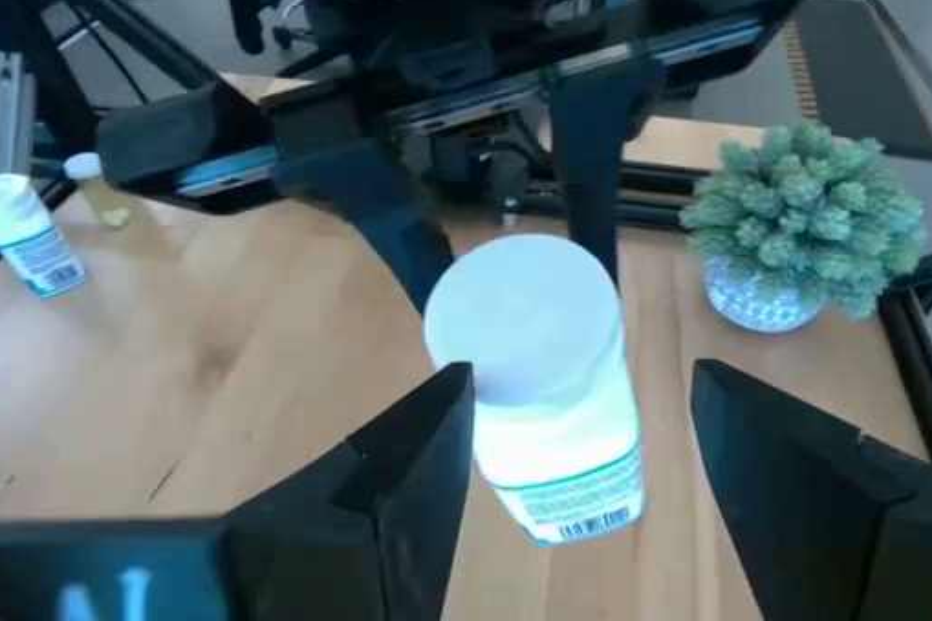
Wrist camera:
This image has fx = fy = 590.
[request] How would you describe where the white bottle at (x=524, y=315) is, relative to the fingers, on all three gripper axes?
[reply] Left: 1.3 cm, up: 1.1 cm and forward: 1.1 cm
